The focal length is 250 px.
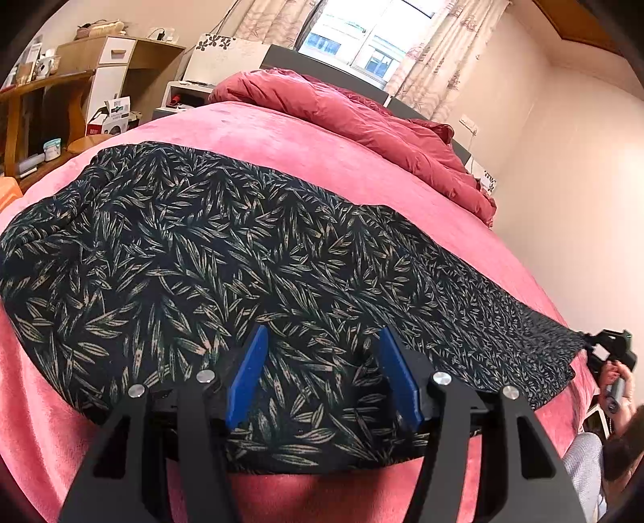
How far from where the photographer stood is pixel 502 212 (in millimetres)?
1818

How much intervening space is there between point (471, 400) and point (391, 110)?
76.22 inches

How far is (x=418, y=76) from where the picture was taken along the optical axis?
1.331 m

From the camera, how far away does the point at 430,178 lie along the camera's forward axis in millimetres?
1079

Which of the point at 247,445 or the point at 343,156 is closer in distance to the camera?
the point at 247,445

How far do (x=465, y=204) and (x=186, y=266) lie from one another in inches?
56.62

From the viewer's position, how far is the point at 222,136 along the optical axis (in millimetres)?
334

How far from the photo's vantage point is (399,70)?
131.2 cm

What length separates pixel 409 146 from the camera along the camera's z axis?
3.386 feet

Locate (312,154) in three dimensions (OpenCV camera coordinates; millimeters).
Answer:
(-14, -224, 443)

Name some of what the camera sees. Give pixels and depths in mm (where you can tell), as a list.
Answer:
- red duvet [362, 117]: 986 mm
- wall [571, 181]
- pink bedspread [281, 141]
- window [354, 40]

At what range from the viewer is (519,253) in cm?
155.4

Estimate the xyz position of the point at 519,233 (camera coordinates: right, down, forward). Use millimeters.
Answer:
(1701, -316, 1588)

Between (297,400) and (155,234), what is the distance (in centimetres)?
11.6

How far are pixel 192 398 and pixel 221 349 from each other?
0.038 meters

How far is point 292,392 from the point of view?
9.5cm

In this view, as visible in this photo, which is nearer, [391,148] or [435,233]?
[435,233]

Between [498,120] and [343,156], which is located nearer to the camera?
[343,156]
